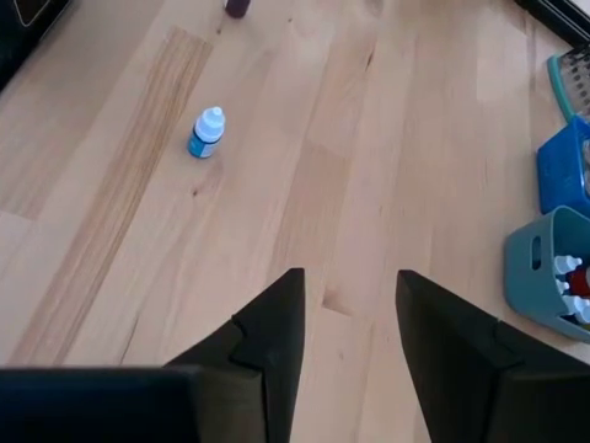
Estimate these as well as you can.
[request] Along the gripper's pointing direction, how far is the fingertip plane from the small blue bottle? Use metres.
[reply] Roughly 0.162 m ahead of the tips.
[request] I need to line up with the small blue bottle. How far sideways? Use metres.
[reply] Best guess: 0.080 m left.
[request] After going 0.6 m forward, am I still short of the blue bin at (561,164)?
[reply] No
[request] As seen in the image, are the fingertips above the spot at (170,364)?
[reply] Yes.
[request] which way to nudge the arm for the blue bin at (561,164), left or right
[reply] Pretty sure it's right.
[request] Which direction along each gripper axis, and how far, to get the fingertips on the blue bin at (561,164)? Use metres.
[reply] Go 0.260 m right, 0.043 m down and 0.340 m forward.
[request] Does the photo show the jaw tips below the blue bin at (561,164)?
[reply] Yes.
